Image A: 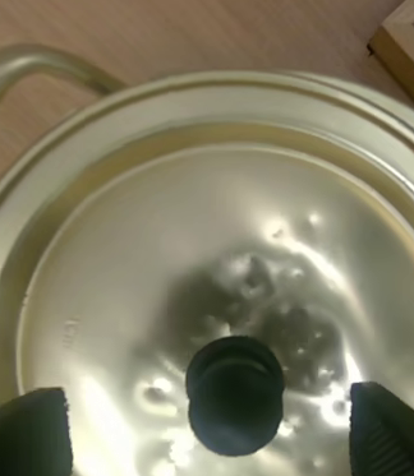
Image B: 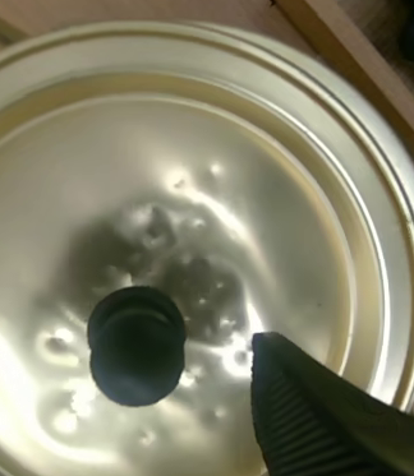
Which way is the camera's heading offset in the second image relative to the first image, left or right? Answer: right
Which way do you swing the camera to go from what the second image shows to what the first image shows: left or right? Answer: left
